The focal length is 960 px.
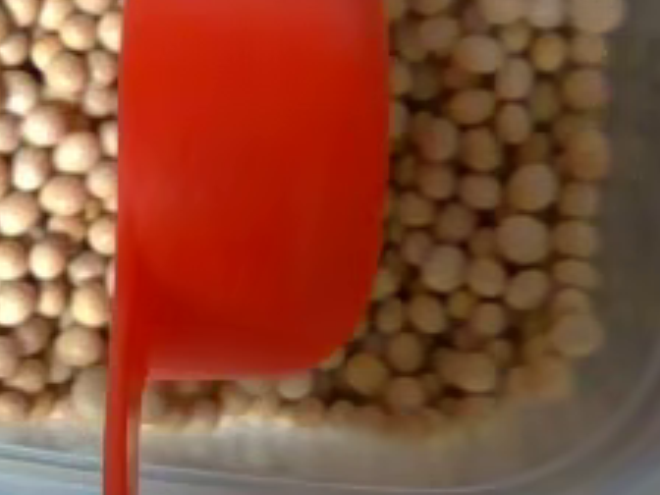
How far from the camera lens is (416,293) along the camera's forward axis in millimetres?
163

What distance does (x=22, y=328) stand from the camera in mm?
140

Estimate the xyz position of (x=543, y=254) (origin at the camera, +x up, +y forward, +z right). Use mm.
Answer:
(-1, 156, 31)

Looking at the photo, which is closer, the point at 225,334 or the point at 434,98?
the point at 225,334

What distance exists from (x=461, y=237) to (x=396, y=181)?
1.3 cm

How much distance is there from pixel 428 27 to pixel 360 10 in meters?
0.049

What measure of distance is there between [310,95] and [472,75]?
6.0cm

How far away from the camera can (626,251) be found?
0.147 m

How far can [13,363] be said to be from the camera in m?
0.137

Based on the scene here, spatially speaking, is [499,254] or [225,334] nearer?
[225,334]

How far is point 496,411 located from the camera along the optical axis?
0.494ft

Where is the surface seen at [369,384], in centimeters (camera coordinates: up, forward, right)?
(-2.2, 15.7, 0.6)

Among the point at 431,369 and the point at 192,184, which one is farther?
the point at 431,369

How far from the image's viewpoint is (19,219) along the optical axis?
13.9cm

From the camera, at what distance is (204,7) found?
103mm

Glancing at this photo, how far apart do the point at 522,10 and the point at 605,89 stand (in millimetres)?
17

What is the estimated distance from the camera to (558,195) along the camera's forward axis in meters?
0.157
